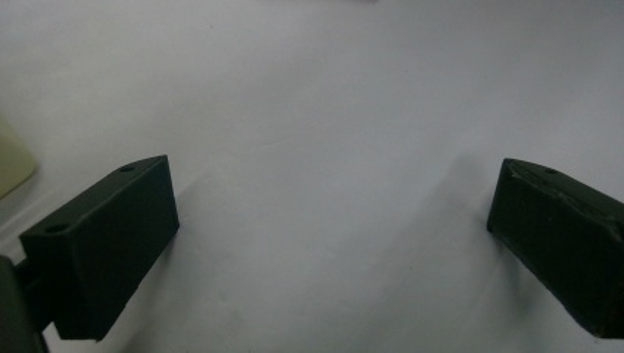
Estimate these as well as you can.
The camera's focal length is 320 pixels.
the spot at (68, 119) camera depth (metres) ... 0.109
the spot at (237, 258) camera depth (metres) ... 0.091
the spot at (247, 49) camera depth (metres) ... 0.124
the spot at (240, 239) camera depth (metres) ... 0.094
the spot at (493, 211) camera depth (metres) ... 0.090
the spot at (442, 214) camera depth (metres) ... 0.098
